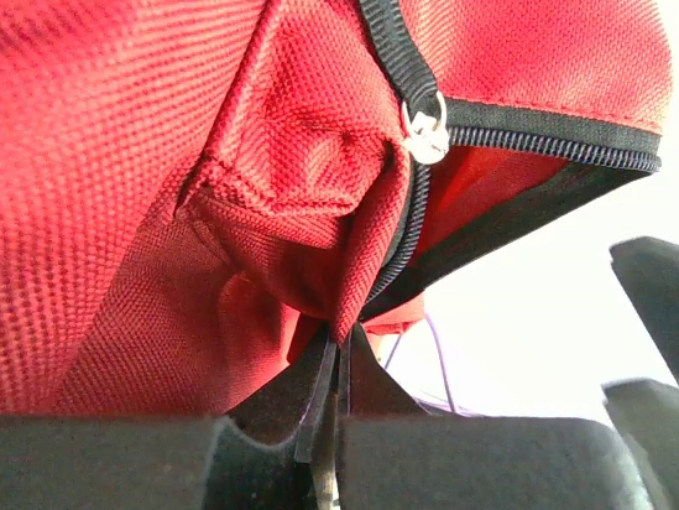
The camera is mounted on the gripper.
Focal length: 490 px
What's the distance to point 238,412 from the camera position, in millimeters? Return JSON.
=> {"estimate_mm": 81}
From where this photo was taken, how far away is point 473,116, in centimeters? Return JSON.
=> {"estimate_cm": 11.6}
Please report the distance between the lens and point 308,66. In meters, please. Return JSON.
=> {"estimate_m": 0.098}
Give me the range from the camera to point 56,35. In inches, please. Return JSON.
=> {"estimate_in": 2.5}
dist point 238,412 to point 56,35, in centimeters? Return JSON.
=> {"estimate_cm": 6.0}
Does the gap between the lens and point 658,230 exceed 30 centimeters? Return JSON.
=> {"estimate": true}
